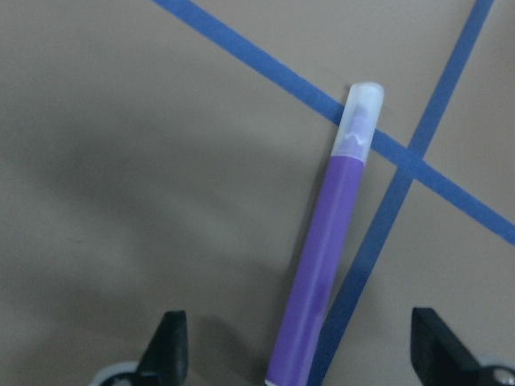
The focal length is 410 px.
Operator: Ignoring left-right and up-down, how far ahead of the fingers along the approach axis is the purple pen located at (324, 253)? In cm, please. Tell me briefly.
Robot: 1.4 cm.
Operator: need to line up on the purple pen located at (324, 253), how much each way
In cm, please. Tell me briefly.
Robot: Approximately 1.2 cm right and 2.3 cm up.
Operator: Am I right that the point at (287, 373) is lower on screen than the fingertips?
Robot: Yes.
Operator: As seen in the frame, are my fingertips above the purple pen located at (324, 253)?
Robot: No.
